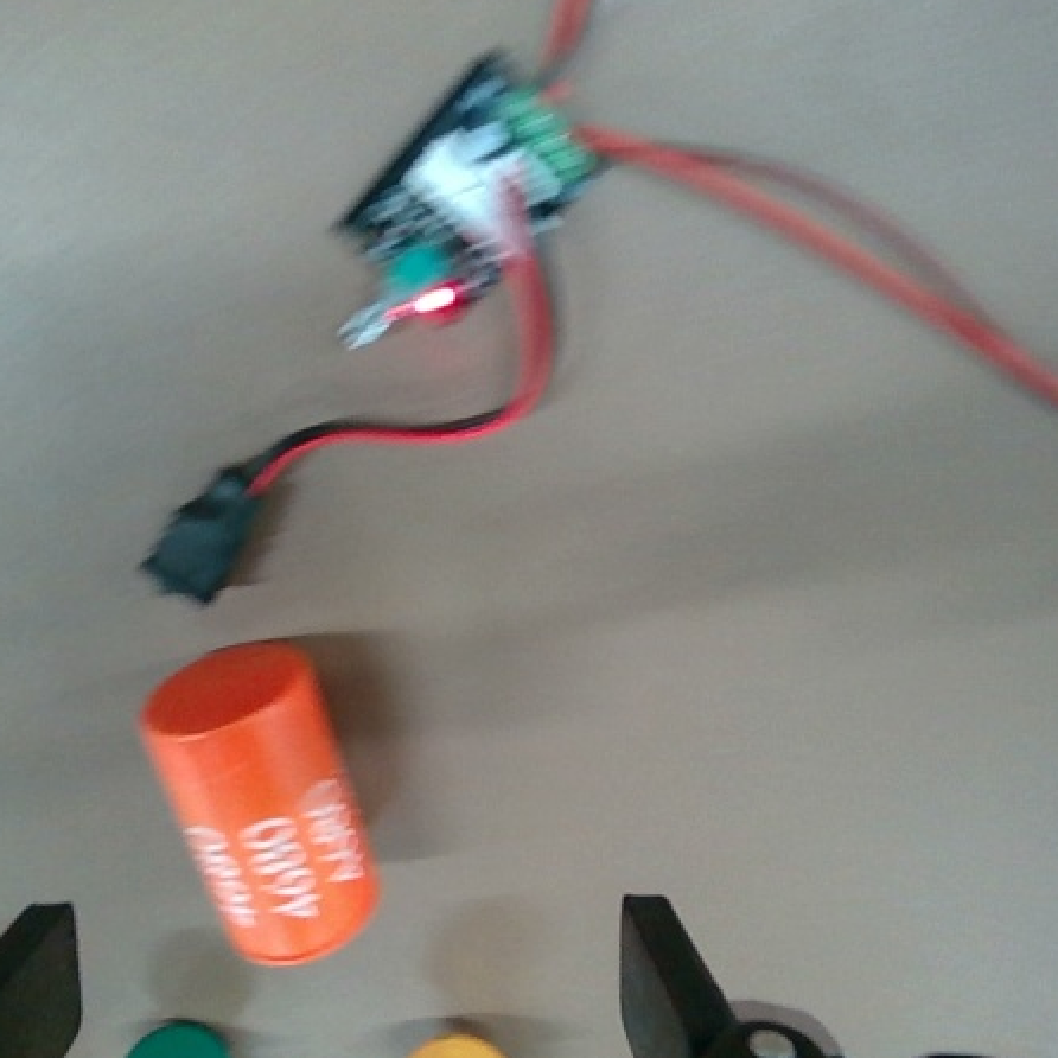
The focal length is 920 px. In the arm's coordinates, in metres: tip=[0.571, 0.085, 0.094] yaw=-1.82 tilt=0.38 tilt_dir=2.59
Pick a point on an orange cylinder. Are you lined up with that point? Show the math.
Orange cylinder: pixel (257, 802)
Going straight down, the gripper lands at: (419, 632)
Gap right in the picture ≈ -0.038 m
Gap up in the picture ≈ -0.029 m
Picture right, in the arm's axes = (cos(yaw), sin(yaw)) = (cos(-1.82), sin(-1.82)) = (-0.247, -0.969)
Picture up, in the arm's axes = (-sin(yaw), cos(yaw)) = (0.969, -0.247)
Move = gap right × picture right + gap up × picture up = -0.038 × (-0.247, -0.969) + (-0.029) × (0.969, -0.247) = (-0.019, 0.044) m
Target = tip + move = (0.571, 0.085) + (-0.019, 0.044) = (0.552, 0.129) m
Distance to move = √((-0.019)² + 0.044²) = 0.048 m
Lined up (within 0.02 m)? 0.048 ≥ 0.02, so no
